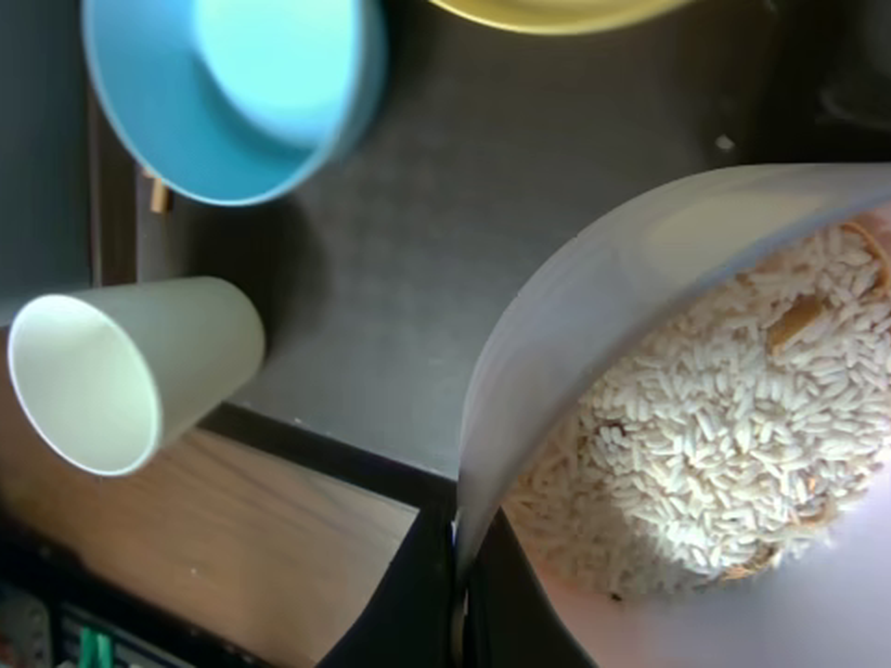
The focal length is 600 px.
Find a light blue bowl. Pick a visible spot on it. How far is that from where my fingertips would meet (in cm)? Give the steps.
Where the fingertips would meet: at (451, 552), depth: about 9.5 cm
Light blue bowl: at (229, 158), depth: about 25.9 cm
Forward = object depth - fingertip depth = 25.9 - 9.5 = 16.4 cm
Right of the fingertips: about -9.6 cm
Down from the fingertips: about -10.9 cm
Distance = sqrt(forward^2 + right^2 + down^2) = sqrt(16.4^2 + (-9.6)^2 + (-10.9)^2) = 21.9 cm
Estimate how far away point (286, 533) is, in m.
0.335
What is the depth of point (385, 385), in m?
0.284
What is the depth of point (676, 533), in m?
0.133
